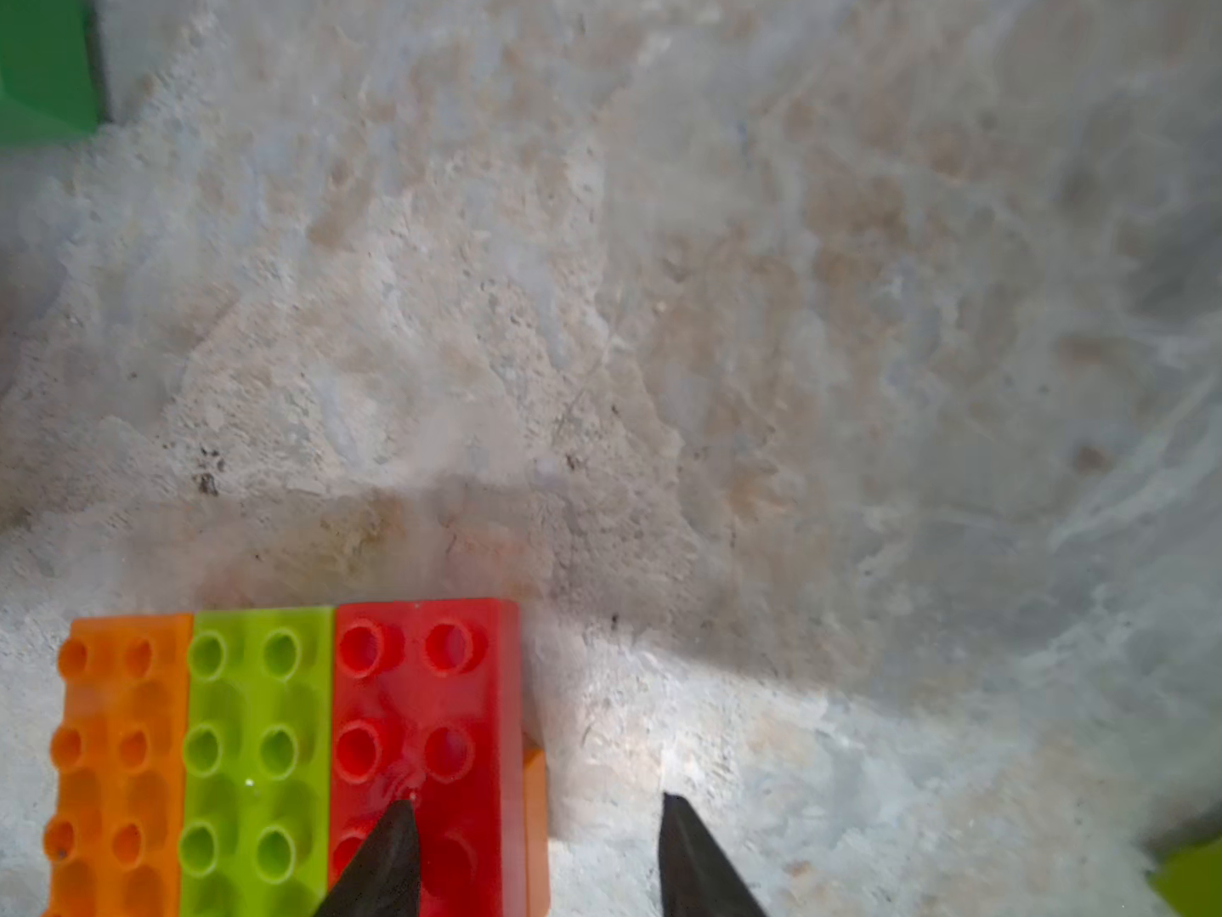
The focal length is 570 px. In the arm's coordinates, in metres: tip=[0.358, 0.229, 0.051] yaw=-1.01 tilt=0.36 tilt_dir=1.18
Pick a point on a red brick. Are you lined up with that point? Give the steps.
Red brick: pixel (427, 717)
Going straight down, the gripper lands at: (571, 702)
Offset right in the picture ≈ -0.021 m
Offset up in the picture ≈ 0.013 m, ignoring height (the point only appears below the landing spot because of the viewpoint)
Picture right, in the arm's axes = (cos(yaw), sin(yaw)) = (cos(-1.01), sin(-1.01)) = (0.532, -0.847)
Picture up, in the arm's axes = (-sin(yaw), cos(yaw)) = (0.847, 0.532)
Move = offset right × picture right + offset up × picture up = -0.021 × (0.532, -0.847) + 0.013 × (0.847, 0.532) = (0.000, 0.025) m
Target = tip + move = (0.358, 0.229) + (0.000, 0.025) = (0.358, 0.254) m
Length of the move = √(0.000² + 0.025²) = 0.025 m
Lined up (within 0.02 m)? 0.025 ≥ 0.02, so no
